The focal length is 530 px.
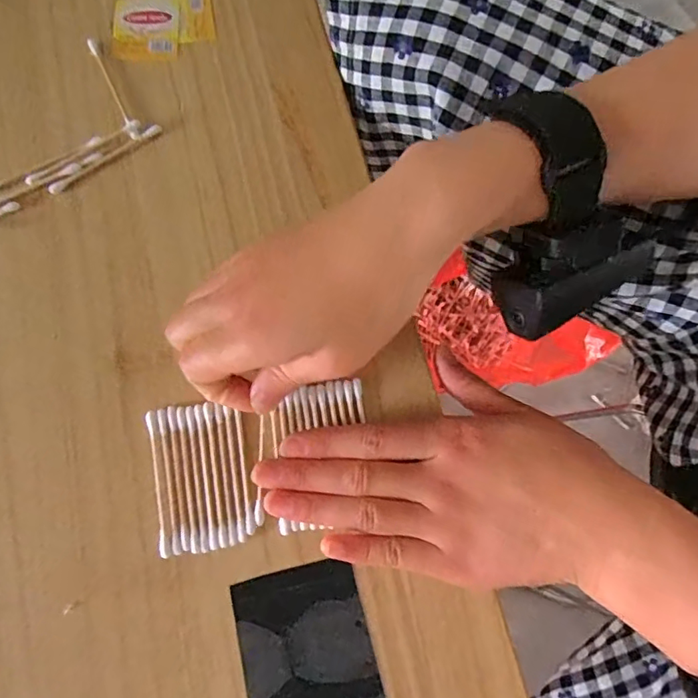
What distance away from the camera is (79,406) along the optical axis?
27.5cm

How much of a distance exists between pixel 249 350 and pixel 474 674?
0.187 m

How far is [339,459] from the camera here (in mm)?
255

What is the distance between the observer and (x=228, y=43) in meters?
0.318

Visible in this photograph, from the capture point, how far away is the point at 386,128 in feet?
1.037

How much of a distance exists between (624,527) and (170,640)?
211 millimetres

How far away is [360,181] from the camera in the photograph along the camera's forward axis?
30.0cm

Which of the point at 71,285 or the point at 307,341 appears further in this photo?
the point at 71,285

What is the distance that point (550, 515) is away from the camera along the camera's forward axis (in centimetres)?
22.9

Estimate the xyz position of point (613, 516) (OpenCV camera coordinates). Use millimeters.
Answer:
(111, 70, 220)

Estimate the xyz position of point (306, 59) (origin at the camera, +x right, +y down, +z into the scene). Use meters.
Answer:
(-0.026, -0.174, 0.316)

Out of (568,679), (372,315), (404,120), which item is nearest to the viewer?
(372,315)

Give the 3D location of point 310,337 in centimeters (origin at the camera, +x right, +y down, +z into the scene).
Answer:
(-1.5, -0.5, 21.1)

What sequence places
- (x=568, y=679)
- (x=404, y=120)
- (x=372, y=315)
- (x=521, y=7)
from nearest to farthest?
(x=372, y=315) → (x=521, y=7) → (x=404, y=120) → (x=568, y=679)

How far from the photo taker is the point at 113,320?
282mm

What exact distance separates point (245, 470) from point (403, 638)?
4.37 inches

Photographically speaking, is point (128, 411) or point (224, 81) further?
point (224, 81)

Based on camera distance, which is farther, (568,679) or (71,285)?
(568,679)

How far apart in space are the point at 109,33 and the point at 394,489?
0.311m

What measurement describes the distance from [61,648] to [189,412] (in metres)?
0.123

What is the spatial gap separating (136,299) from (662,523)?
10.67 inches

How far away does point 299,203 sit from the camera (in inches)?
11.70

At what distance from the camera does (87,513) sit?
0.261 metres
